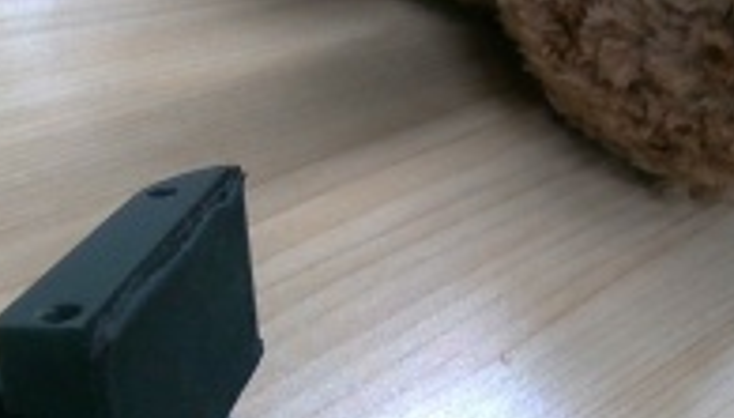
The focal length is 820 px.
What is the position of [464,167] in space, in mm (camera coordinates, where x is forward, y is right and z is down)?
(233, 29, -12)

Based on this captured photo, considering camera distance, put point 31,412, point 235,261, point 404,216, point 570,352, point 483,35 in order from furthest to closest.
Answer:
point 483,35
point 404,216
point 570,352
point 235,261
point 31,412

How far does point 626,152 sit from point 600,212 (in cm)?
1.9

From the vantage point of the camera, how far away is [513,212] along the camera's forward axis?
0.223 meters

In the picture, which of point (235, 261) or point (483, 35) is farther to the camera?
point (483, 35)

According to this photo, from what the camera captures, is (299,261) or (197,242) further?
(299,261)

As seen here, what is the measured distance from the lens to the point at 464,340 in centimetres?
19.4

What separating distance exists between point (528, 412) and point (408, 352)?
3.1 cm

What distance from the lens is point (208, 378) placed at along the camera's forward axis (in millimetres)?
95

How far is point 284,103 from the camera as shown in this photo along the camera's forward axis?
9.69 inches

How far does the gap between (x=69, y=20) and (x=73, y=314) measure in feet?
0.682

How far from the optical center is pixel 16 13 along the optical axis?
265 mm

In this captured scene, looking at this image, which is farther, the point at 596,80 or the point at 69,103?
the point at 69,103

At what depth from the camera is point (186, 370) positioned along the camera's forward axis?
0.294 ft

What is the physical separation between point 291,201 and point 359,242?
0.022m

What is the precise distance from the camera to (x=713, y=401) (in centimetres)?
18.6

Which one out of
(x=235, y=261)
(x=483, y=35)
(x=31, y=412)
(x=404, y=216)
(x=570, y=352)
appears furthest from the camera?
(x=483, y=35)

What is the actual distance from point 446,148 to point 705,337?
90 millimetres

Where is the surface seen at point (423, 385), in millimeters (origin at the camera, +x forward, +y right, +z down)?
(185, 13, 40)

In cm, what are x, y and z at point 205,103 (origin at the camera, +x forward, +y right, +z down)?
(24.4, -4.5, -3.0)

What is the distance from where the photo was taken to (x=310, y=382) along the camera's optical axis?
0.608ft

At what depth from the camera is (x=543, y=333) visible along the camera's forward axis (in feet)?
0.646

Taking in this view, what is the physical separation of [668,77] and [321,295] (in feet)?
0.332
